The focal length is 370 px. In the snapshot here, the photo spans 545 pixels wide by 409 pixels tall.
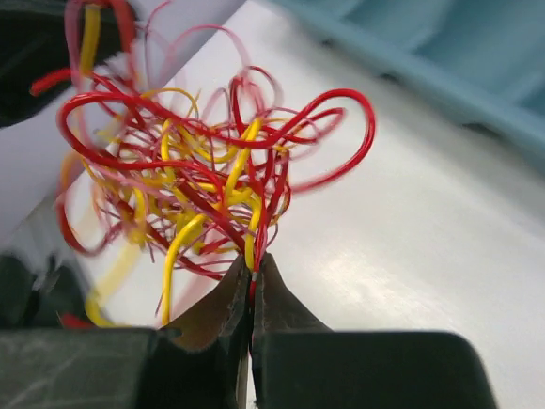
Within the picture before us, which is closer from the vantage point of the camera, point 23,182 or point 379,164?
point 379,164

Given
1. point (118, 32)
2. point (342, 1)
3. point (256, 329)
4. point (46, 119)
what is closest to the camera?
point (256, 329)

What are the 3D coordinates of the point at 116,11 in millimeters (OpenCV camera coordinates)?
(-69, -85, 164)

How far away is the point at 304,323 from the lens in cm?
7.9

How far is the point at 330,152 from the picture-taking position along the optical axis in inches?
16.63

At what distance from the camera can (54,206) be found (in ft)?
2.071

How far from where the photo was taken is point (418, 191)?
351 millimetres

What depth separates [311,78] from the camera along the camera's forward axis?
1.648 ft

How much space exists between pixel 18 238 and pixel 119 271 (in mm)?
287

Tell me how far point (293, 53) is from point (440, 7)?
0.726 feet

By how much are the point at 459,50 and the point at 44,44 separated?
385mm

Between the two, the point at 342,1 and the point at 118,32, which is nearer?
the point at 118,32

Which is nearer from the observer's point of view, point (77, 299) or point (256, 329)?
point (256, 329)

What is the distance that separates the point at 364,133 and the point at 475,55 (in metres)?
0.134

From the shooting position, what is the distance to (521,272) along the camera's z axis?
0.281m

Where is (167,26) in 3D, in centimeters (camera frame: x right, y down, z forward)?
(-18.7, -31.7, 66.6)

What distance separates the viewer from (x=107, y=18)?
0.535ft

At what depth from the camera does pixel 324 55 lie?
1.694 ft

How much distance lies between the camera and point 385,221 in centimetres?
35.0

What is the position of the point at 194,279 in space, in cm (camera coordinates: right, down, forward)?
(-8.7, 8.5, 41.4)

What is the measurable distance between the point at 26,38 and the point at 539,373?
0.349m

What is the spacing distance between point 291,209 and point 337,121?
115mm

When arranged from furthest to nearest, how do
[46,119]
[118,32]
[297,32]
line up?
[46,119] > [297,32] > [118,32]
